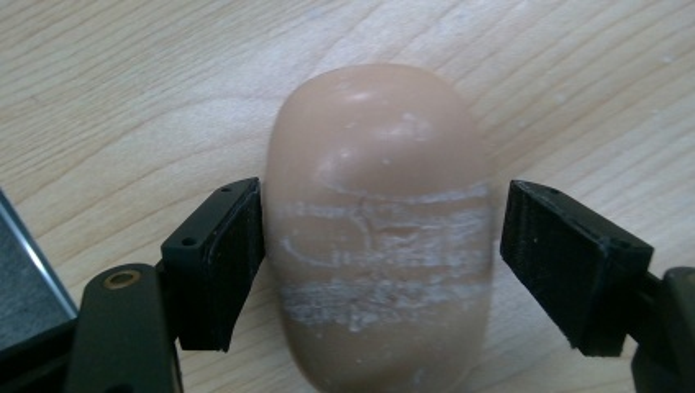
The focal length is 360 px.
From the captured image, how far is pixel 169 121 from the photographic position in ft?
0.34

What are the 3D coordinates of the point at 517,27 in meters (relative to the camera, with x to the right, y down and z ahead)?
(0.047, -0.047, 0.098)

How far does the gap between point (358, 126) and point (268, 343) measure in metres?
0.08

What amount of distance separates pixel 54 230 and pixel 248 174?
0.07m

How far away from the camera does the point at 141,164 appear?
107 millimetres

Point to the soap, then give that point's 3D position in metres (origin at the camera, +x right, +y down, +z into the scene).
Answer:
[381,228], at (0.007, 0.006, 0.072)

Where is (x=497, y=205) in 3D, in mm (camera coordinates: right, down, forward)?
(43, 3, 103)

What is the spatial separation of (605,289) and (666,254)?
6.7cm

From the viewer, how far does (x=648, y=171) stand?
0.10 m

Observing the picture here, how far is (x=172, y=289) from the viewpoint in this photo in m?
0.06

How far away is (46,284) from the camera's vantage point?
11.3cm

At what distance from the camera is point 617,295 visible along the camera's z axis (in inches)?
2.47

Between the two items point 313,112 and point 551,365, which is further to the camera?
point 551,365

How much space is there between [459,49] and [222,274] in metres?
0.09

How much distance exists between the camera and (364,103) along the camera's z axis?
74 mm

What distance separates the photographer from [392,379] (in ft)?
0.28

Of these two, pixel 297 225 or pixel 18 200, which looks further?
pixel 18 200
